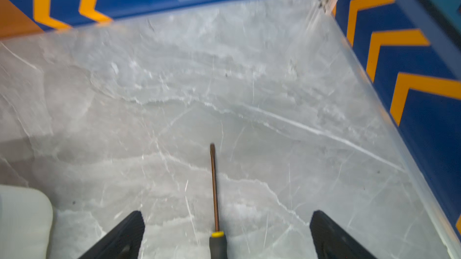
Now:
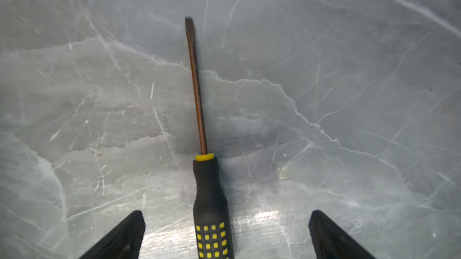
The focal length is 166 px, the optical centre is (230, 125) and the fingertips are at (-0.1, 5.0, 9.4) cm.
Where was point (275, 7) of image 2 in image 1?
[260, 138]
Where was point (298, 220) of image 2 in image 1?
out of view
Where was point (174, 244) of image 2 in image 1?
out of view
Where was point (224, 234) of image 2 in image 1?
out of view
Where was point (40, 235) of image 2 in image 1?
out of view
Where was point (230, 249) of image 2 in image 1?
out of view
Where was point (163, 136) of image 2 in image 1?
[189, 218]
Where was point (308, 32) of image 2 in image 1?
[280, 152]
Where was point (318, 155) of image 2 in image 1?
[297, 236]
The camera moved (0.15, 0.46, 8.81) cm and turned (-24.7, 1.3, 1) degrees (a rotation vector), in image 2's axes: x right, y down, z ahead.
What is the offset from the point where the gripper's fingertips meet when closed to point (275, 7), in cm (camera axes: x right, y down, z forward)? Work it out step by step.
Match in image 1: (260, 138)
Lens distortion: small, but non-square pixels can throw off triangulation
Depth by eye ~ 12.7 cm
Right of the camera ~ 3.4 cm
Down from the camera ~ -8.5 cm
Offset = (right, down, depth) - fingertips = (3.4, -8.5, 12.7) - (-0.1, 5.0, 9.4) = (3.5, -13.5, 3.3) cm
Is that point where the fingertips would close? no
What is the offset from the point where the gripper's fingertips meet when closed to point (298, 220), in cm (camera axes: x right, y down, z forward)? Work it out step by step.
Match in image 1: out of view, so can't triangulate
Depth by eye ~ 13.7 cm
Right of the camera ~ 5.6 cm
Down from the camera ~ 7.4 cm
Offset = (right, down, depth) - fingertips = (5.6, 7.4, 13.7) - (-0.1, 5.0, 9.4) = (5.7, 2.4, 4.3) cm
Is that point where the fingertips would close? no
